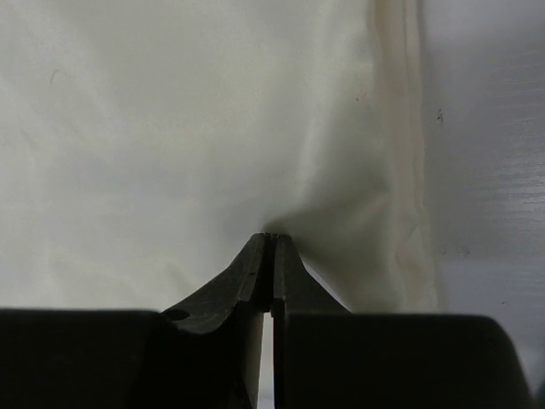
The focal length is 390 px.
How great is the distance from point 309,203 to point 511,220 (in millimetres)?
63

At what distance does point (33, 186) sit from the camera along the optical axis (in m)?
0.18

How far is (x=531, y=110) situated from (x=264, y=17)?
77 mm

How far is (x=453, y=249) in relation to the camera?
12.5 centimetres

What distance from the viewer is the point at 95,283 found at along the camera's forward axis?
0.20 m

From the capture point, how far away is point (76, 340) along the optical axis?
0.03 metres

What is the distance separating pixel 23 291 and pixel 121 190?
120 millimetres

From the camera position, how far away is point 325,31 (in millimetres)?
104

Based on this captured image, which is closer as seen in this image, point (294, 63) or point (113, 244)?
point (294, 63)

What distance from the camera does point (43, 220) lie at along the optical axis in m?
0.19

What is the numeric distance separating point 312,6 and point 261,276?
7.8 centimetres

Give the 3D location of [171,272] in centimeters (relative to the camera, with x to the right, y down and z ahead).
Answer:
(-4.5, 3.0, 17.4)

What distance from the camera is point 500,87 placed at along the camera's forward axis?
0.10 m

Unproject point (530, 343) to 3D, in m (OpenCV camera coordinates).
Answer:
(0.091, 0.049, 0.132)

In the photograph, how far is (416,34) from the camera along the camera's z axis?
0.10m

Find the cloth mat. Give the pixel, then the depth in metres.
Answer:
(160, 109), 0.136 metres

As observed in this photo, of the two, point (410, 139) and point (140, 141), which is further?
point (140, 141)

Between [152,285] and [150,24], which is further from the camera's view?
[152,285]
